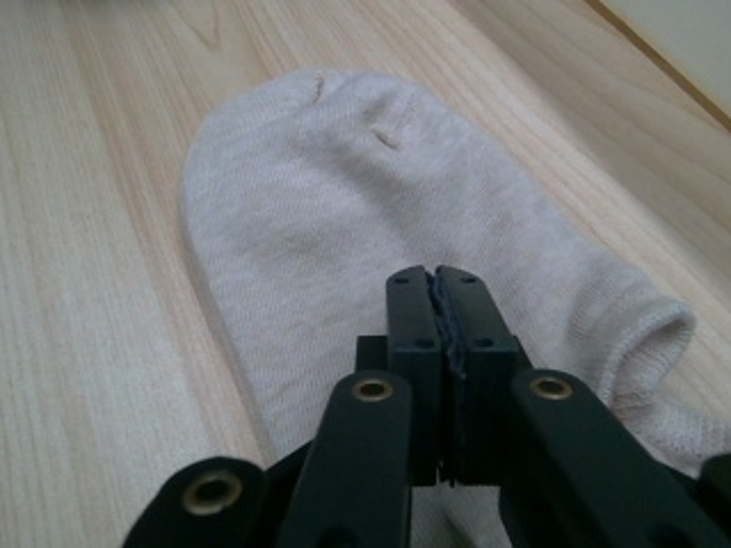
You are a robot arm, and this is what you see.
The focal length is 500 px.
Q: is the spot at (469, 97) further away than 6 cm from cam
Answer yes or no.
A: Yes.
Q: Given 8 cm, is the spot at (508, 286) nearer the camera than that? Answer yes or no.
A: No.
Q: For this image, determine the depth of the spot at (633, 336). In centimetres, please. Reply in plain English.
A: Approximately 9.0 cm.
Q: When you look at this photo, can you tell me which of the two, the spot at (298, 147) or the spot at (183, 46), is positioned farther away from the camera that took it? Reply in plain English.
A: I'd go with the spot at (183, 46).
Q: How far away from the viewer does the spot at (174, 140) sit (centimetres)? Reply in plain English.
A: Somewhere near 14.8 cm.
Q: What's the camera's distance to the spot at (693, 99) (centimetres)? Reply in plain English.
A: I'd say 14.7 cm.
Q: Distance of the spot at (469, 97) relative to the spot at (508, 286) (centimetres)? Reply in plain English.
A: Approximately 7.6 cm.
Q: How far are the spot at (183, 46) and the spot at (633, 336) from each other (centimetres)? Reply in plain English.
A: Approximately 16.1 cm.
